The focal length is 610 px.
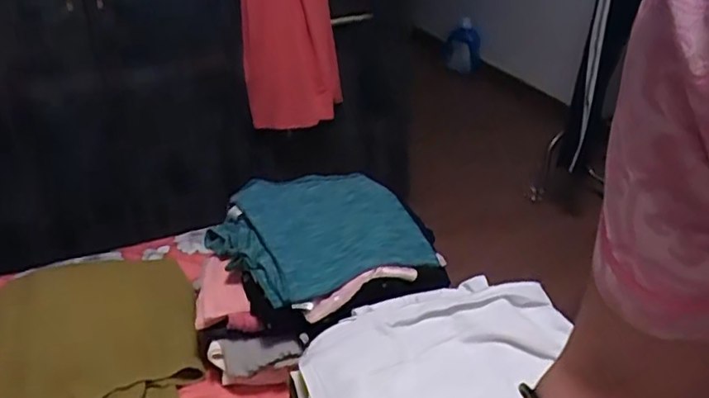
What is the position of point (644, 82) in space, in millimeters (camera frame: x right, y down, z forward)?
(139, -56, 292)

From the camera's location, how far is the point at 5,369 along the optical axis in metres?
0.764

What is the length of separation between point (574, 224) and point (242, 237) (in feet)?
4.462

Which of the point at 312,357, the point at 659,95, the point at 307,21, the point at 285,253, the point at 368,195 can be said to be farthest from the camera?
the point at 307,21

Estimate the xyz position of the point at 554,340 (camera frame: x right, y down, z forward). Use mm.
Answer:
(223, 158, 677)

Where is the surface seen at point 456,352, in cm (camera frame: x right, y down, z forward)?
(11.4, 17.2, 67.6)

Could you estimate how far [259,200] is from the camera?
85.4cm

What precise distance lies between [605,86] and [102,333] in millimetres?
1351

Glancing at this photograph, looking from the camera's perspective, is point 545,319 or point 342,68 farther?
point 342,68

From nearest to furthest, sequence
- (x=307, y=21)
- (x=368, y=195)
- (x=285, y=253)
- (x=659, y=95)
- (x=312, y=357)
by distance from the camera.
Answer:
(x=659, y=95)
(x=312, y=357)
(x=285, y=253)
(x=368, y=195)
(x=307, y=21)

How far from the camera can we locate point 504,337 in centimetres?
69.0

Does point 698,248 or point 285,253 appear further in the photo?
point 285,253

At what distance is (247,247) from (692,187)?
22.99 inches

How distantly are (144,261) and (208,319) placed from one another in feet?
0.770

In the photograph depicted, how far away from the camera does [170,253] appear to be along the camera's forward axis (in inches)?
38.61

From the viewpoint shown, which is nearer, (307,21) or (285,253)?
(285,253)

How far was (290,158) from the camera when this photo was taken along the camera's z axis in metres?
1.345

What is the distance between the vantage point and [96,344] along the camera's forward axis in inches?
33.03

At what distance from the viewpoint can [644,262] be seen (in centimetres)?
31.8

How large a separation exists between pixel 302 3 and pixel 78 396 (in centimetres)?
82.1

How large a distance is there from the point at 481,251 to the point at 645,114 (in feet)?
4.940

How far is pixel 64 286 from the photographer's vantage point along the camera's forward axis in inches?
32.79

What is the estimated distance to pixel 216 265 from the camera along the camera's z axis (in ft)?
2.739
